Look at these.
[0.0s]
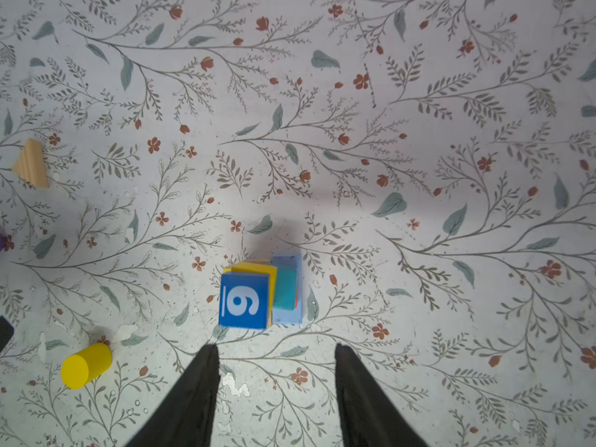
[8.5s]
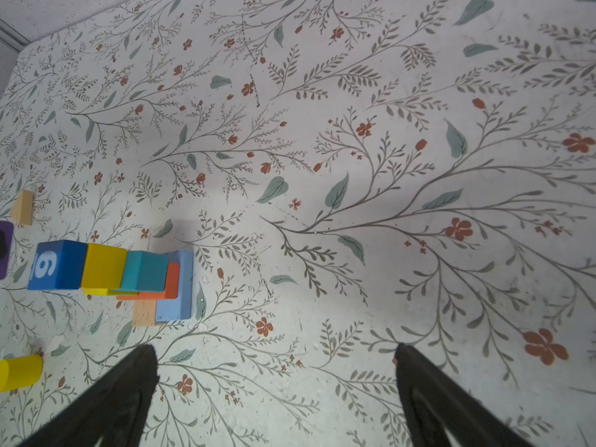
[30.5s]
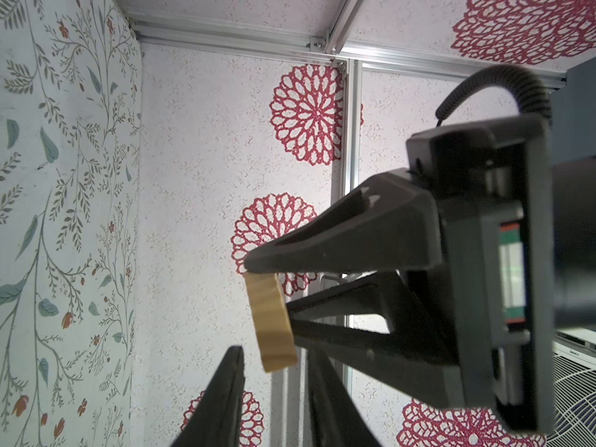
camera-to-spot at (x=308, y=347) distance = 11cm
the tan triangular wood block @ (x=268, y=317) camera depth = 10cm
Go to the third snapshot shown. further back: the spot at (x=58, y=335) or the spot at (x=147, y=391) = the spot at (x=147, y=391)
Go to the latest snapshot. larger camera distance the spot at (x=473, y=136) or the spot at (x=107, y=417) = the spot at (x=107, y=417)
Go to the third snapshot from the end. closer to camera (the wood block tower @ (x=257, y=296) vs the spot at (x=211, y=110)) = the wood block tower @ (x=257, y=296)
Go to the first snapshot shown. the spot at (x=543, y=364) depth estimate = 25cm
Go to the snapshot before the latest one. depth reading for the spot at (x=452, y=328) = 18cm
